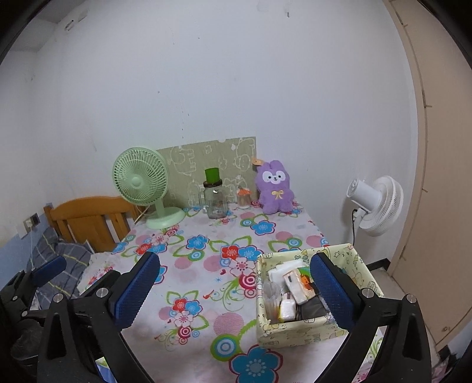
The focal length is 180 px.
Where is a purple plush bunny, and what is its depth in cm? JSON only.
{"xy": [273, 180], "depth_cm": 68.3}
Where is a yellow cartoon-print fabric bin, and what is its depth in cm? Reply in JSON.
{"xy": [276, 335], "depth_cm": 19.3}
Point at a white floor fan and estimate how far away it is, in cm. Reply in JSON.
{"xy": [379, 201], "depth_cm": 60.8}
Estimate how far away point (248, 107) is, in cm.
67.3
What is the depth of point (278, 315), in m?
0.225
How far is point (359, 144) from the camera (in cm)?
71.6
